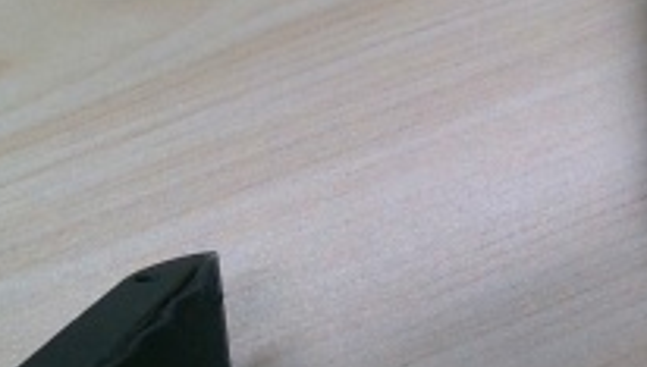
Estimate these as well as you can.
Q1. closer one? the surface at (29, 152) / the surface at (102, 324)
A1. the surface at (102, 324)

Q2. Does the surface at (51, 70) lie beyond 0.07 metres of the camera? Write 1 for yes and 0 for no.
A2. 1

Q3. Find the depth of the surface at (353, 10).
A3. 0.146 metres

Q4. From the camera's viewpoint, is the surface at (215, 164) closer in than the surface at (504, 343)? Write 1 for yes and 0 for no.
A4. 0

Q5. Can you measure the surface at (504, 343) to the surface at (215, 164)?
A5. 0.061 metres

